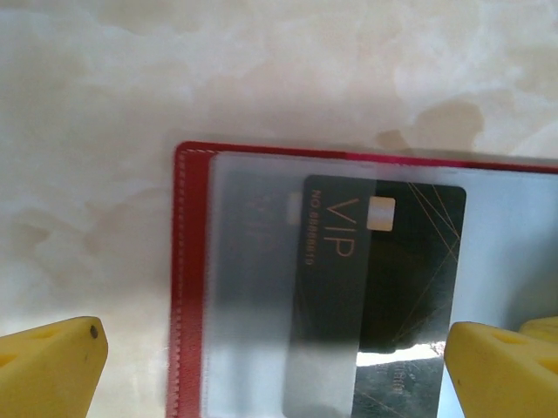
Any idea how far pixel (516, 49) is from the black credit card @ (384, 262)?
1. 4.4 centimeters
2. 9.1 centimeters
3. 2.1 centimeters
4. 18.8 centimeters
2. 9.1 centimeters
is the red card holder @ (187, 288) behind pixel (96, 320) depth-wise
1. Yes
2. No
1. Yes
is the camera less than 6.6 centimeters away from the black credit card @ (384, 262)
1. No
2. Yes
1. No
